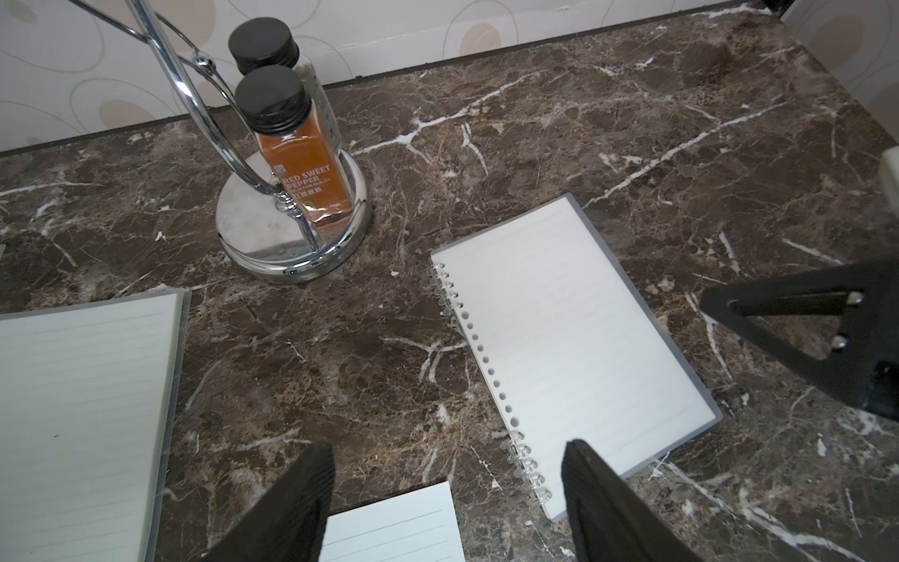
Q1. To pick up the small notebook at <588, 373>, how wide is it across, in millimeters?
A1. It's about 152 millimeters across.

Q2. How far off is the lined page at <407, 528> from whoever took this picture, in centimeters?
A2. I'd say 22.0 centimeters.

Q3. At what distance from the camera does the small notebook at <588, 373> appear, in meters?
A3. Roughly 0.254 meters.

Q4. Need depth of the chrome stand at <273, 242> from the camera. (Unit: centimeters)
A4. 27.9 centimeters, roughly.

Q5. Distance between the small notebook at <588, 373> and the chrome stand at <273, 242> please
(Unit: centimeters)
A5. My estimate is 28.8 centimeters.

